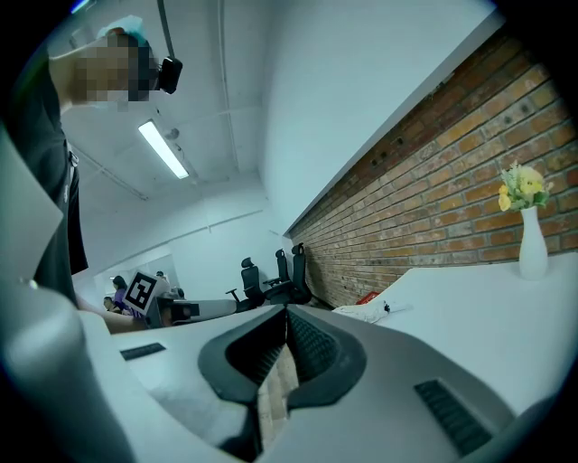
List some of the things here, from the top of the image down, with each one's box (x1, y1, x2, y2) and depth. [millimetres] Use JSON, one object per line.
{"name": "black office chair", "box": [265, 243, 312, 305], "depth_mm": 1938}
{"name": "black office chair", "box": [263, 249, 290, 288], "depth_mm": 2483}
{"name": "black office chair", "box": [226, 258, 266, 313], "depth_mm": 2349}

